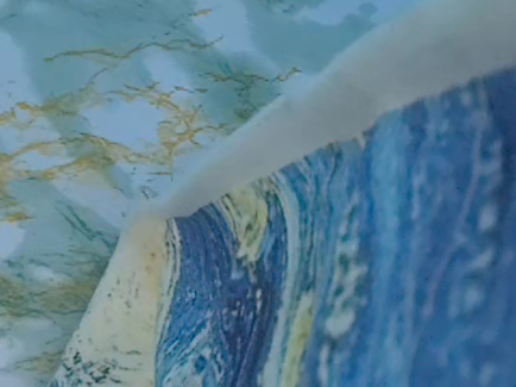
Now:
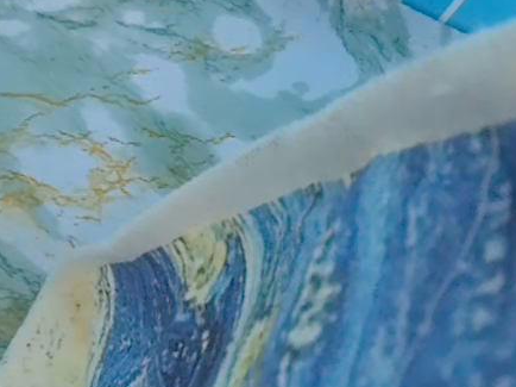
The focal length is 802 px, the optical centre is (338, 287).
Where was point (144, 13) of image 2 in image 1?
out of view
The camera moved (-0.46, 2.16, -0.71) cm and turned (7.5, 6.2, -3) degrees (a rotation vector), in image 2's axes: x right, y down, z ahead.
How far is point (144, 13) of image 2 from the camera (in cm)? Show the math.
Same point in image 1: out of view, so can't triangulate
Estimated depth ≈ 40.0 cm
